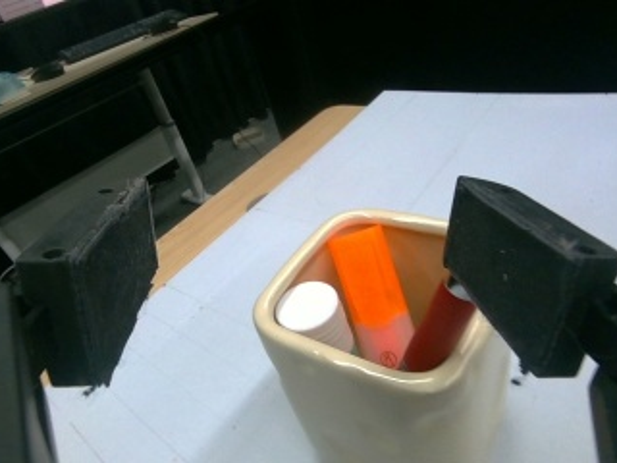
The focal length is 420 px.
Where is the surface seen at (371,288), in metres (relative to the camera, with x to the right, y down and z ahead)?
(0.026, 0.024, 0.178)

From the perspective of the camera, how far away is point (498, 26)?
91.4 centimetres

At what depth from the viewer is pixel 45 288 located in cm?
6.9

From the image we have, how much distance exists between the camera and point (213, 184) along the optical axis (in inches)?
78.15

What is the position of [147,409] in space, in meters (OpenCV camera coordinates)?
(-0.104, 0.115, 0.262)

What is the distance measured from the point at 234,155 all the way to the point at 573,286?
2.199m

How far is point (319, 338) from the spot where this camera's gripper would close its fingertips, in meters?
0.064

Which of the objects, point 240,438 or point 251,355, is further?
point 251,355

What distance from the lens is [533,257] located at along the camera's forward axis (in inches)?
3.28

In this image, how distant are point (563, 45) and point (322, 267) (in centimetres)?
90.9

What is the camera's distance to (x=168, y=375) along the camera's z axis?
281 millimetres

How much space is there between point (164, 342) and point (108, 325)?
0.244 meters

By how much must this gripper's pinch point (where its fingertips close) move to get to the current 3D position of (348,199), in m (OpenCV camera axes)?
(0.039, -0.026, 0.294)

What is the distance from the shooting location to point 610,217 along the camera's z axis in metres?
0.308

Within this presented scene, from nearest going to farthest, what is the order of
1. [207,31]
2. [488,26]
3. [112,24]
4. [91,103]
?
[488,26]
[207,31]
[91,103]
[112,24]

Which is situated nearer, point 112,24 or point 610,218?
point 610,218

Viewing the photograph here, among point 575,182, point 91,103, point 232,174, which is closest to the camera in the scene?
point 575,182

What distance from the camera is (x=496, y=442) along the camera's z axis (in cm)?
20.6

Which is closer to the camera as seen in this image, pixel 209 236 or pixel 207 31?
pixel 209 236

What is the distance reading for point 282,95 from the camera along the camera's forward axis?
139.1cm

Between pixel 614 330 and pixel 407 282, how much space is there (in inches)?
4.88

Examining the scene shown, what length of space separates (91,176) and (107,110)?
10.50 inches

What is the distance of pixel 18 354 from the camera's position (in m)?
0.055

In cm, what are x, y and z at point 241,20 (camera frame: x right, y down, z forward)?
(-19.8, -62.0, 121.5)

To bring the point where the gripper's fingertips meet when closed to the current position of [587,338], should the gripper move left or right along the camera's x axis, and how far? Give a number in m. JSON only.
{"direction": "right", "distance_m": 0.053}

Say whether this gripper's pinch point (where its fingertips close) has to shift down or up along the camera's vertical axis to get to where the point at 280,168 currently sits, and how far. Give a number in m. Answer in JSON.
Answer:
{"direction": "up", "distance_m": 0.072}

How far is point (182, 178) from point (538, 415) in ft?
6.455
